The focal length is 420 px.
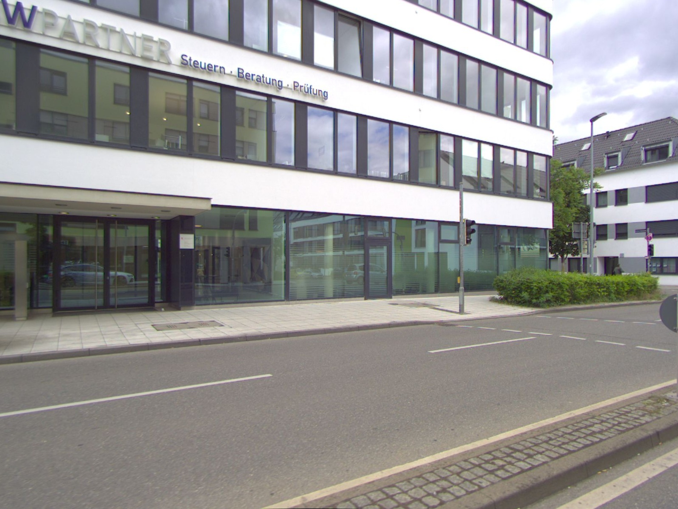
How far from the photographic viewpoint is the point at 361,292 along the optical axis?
16.6 metres

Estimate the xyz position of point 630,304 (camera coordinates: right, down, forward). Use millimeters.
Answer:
(11932, 1971, 17842)

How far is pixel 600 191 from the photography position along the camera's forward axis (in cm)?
3805

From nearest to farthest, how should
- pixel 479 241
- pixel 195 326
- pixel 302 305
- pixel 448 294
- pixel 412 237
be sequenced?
1. pixel 195 326
2. pixel 302 305
3. pixel 448 294
4. pixel 479 241
5. pixel 412 237

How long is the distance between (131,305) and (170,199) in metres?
4.56

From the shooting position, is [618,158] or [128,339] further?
[618,158]

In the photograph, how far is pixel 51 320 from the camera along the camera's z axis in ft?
35.9

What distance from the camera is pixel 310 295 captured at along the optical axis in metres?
15.0

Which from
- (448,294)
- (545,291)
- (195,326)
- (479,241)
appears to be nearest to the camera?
(195,326)

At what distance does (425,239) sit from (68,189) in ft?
160

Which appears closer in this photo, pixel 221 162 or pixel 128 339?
pixel 128 339

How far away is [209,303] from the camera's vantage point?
13.1 meters

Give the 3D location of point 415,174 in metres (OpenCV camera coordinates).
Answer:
(3.19, -3.23, 17.89)

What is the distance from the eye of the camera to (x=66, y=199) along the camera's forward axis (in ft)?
30.9

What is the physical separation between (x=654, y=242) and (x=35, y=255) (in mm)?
40728

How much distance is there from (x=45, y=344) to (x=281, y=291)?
24.9ft

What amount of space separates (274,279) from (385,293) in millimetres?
31589

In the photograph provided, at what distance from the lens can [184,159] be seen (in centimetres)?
1254

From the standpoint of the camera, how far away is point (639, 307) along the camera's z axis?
1584 centimetres

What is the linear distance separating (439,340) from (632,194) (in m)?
35.3

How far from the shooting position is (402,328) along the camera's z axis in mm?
11111

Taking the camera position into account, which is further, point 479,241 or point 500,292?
point 479,241

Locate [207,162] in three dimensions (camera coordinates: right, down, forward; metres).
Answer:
(-4.15, -2.77, 12.94)
